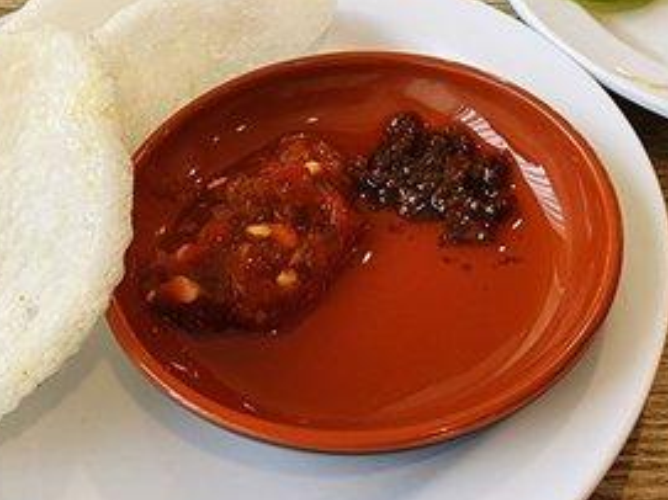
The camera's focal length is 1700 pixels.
the red sauce dish width (real)	98 millimetres
the black bean sauce located at <437, 178> depth	354 millimetres
